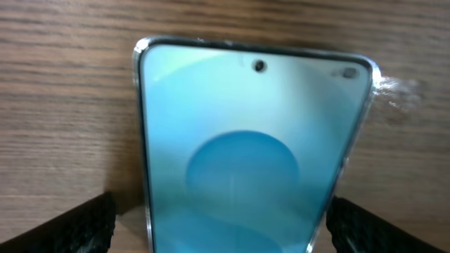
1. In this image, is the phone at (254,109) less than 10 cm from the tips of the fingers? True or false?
True.
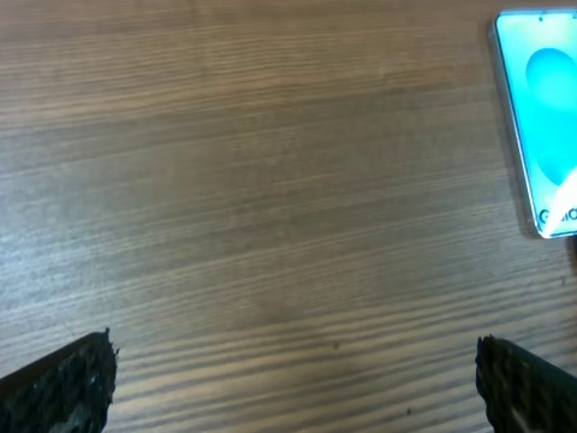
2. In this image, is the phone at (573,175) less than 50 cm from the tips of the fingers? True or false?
True.
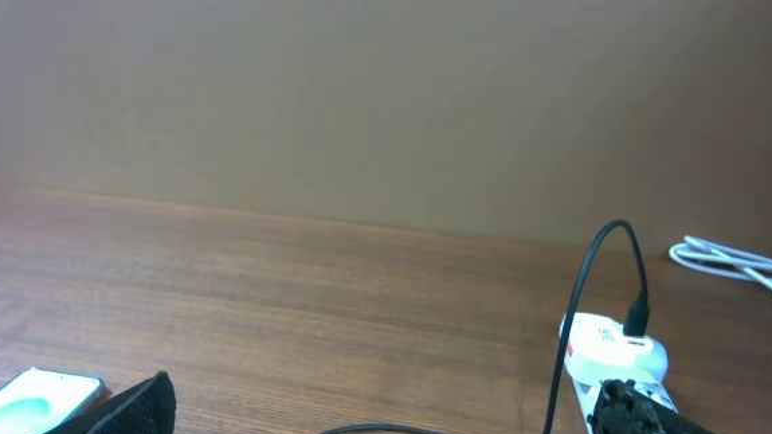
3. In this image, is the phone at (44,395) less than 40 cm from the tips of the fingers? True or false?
True.
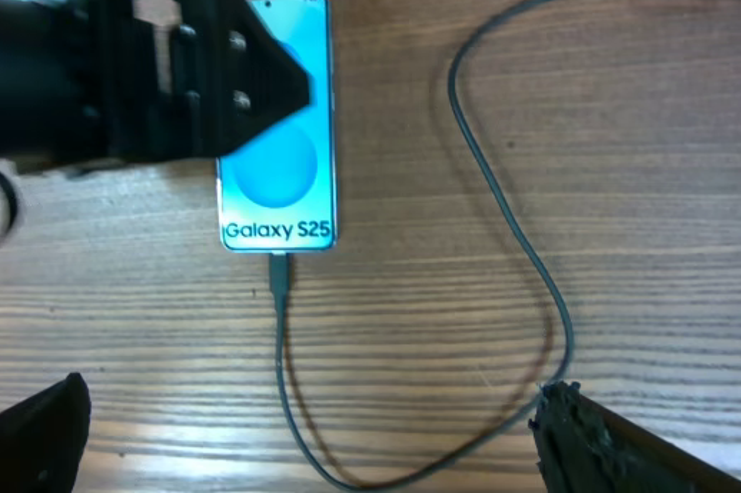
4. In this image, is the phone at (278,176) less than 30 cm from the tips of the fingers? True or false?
True.
